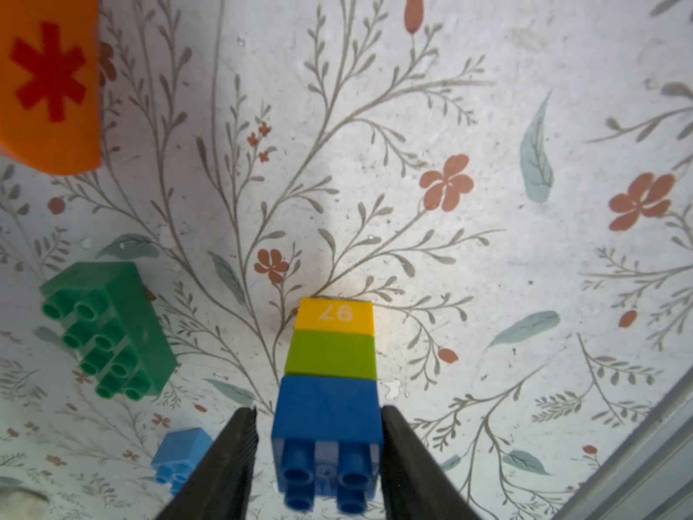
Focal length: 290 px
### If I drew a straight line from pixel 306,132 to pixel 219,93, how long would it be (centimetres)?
2.9

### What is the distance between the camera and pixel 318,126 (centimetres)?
9.2

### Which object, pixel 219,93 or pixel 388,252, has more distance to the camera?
pixel 388,252

